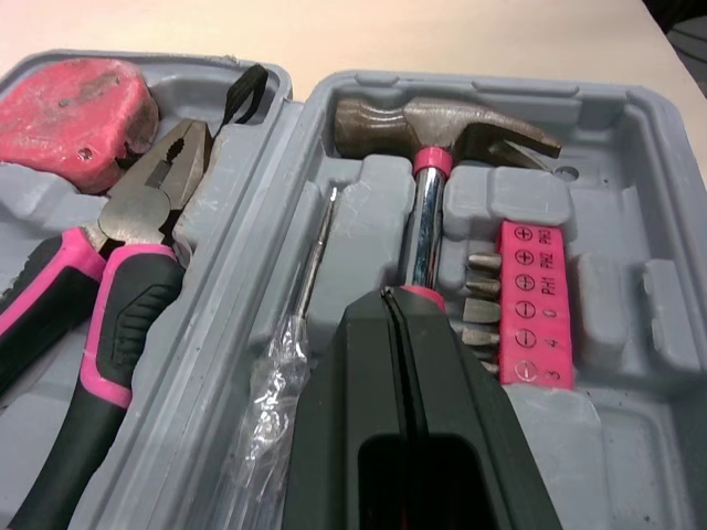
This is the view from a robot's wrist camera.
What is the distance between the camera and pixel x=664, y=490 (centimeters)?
8.7 cm or so.

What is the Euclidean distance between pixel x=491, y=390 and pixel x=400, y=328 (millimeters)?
roughly 19 mm

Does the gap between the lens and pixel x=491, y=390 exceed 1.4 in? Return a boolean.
true

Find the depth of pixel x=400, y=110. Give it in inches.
The camera is 5.8 in from pixel x=400, y=110.

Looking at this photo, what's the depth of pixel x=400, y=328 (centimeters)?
7.9 cm or so.

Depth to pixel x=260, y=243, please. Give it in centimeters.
12.0 cm.

